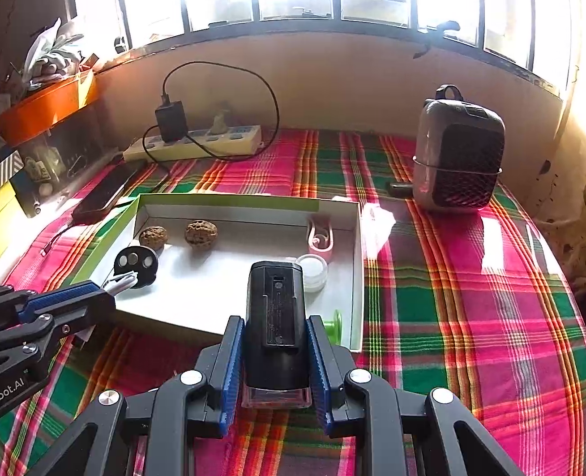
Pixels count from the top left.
Distance of the black rectangular gadget located at (274, 309) from the lens, in m? Reply in plain English. From the look of it, the black rectangular gadget located at (274, 309) is 0.112 meters from the camera.
Could you tell me how far apart the black rectangular gadget located at (274, 309) and pixel (426, 313) really are, in m? Reply in plain English. The straight-line distance between the black rectangular gadget located at (274, 309) and pixel (426, 313) is 0.152 meters.
Quick one: depth of pixel (392, 268), in m? Reply in plain English. Pixel (392, 268) has a depth from the camera of 0.239 meters.
depth of pixel (54, 145)
I need it in m. Reply in plain English. Measured from the camera, pixel (54, 145) is 0.368 meters away.
Where along the depth axis is pixel (359, 216), counting from the camera, in m? Reply in plain English. The range from the camera to pixel (359, 216) is 0.234 meters.
Find the distance between pixel (400, 75) and pixel (288, 40). I need it in m. Reply in plain English. From pixel (400, 75) to pixel (288, 40) it is 0.205 meters.
Is the distance from the camera to pixel (426, 313) greater than the distance to pixel (59, 119)? no
What distance separates pixel (392, 268) from pixel (59, 119), in m? Reply in plain English. The distance of pixel (392, 268) from pixel (59, 119) is about 0.584 meters.
